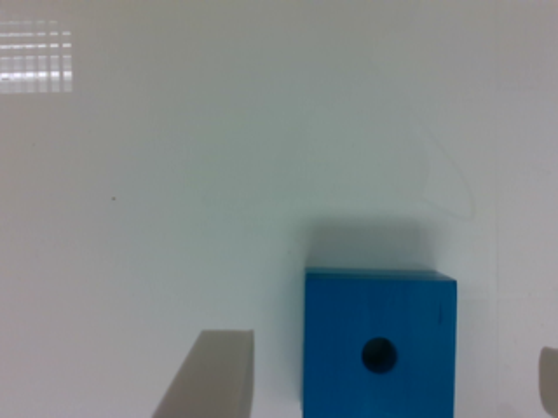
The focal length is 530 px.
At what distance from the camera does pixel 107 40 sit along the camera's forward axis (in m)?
0.266

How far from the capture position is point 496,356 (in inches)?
10.71

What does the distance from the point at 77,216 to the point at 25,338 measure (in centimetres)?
6.7

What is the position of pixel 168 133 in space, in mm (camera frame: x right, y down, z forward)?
(-56, -37, 268)

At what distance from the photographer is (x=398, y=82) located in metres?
0.267

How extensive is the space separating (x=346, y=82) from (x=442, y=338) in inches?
5.13

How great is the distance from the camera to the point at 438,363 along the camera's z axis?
0.243 m

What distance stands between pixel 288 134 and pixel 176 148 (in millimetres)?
56

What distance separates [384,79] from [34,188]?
7.20 inches

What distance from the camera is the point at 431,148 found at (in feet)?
0.880

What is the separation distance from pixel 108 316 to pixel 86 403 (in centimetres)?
4.6

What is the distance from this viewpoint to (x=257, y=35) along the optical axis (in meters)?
0.266

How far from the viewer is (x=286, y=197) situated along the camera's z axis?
0.884ft

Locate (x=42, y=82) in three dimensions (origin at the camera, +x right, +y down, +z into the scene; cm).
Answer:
(-11.7, -6.2, 26.7)

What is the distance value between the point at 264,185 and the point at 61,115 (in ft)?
0.347

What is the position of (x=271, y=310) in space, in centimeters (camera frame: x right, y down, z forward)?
(-0.5, 5.3, 27.2)

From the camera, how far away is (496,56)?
0.873ft

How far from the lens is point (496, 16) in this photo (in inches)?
10.45
